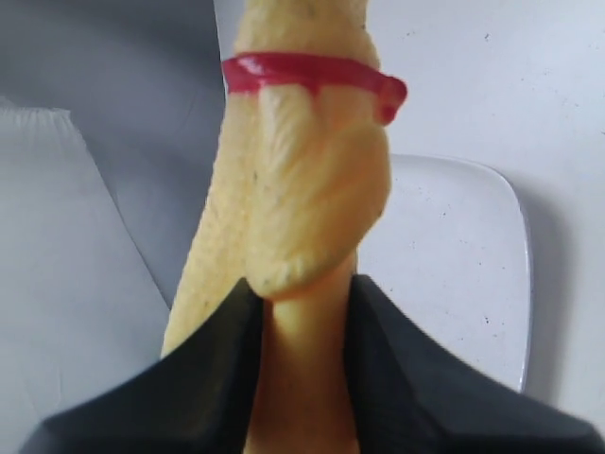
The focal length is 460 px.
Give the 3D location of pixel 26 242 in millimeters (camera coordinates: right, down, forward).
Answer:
(-387, 52, 664)

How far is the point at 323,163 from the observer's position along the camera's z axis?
10.5 centimetres

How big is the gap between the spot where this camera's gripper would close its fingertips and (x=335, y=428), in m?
0.024

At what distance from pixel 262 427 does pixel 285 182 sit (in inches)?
2.21

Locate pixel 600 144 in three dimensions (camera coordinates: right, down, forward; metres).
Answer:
(0.157, -0.032, 0.246)

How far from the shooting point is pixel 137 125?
2.590 feet

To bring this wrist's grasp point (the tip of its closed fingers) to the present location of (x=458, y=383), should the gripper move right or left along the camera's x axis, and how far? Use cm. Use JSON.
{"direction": "right", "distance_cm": 2.2}

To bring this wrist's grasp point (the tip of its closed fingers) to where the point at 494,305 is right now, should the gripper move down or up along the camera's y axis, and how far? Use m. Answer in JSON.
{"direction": "down", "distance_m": 0.031}

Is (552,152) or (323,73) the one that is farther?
(552,152)

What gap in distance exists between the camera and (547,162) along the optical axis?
27.1 centimetres

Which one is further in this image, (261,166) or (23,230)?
(23,230)

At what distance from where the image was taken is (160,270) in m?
0.753

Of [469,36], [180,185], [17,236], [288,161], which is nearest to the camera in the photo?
[288,161]

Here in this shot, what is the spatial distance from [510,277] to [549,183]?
60 mm

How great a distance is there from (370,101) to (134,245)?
2.279 feet

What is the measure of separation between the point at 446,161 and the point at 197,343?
0.913 feet

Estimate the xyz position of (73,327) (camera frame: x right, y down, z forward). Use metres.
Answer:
(-0.324, 0.173, 0.669)

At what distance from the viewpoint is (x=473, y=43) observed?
0.317m

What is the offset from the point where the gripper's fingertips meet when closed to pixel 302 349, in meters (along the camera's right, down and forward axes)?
(-0.001, 0.001, -0.014)

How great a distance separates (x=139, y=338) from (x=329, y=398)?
0.669m

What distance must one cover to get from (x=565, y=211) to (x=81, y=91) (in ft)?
2.387

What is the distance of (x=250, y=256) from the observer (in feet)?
0.360

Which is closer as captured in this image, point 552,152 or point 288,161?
point 288,161

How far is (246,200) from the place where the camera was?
0.115 metres

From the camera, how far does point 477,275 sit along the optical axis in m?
0.304

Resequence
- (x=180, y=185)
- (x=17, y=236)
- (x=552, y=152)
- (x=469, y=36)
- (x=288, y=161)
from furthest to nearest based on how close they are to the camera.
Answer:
(x=180, y=185)
(x=17, y=236)
(x=469, y=36)
(x=552, y=152)
(x=288, y=161)

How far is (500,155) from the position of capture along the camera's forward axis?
0.297 metres
